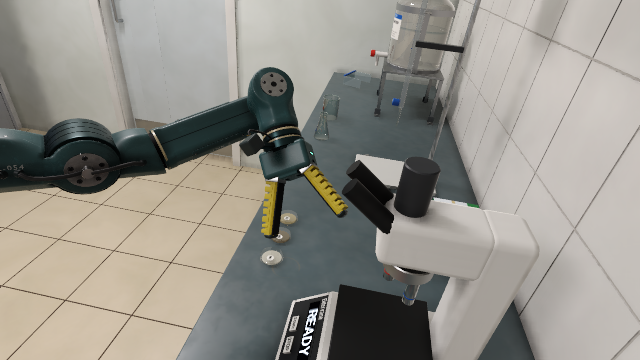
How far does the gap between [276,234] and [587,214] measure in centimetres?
52.5

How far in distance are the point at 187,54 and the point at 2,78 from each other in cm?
157.6

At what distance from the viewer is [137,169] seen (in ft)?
1.717

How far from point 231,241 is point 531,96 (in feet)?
5.435

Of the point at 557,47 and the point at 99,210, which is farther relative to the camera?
the point at 99,210

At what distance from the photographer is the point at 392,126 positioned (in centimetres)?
155.3

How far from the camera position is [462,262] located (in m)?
0.397

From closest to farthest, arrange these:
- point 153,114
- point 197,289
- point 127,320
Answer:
point 127,320
point 197,289
point 153,114

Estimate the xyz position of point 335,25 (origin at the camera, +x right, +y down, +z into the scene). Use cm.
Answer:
(9.3, -93.1, 208.8)

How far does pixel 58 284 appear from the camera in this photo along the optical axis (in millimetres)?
1665

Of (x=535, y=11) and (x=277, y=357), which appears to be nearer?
(x=277, y=357)

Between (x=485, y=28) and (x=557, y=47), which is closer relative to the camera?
(x=557, y=47)

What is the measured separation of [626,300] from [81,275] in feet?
6.743

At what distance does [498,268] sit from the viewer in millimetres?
393

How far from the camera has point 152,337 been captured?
148.6cm

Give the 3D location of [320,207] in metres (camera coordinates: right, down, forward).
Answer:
(0.001, 0.079, 0.996)

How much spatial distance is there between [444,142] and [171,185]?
1.853 m

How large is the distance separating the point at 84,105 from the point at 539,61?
119.18 inches

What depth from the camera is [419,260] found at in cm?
40.7

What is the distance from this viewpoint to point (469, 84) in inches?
56.23

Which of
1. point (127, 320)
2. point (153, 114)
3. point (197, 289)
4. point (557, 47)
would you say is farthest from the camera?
point (153, 114)

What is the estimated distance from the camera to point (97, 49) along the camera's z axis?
8.005 ft

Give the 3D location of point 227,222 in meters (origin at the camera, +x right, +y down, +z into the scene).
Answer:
(-0.576, 0.265, 2.156)
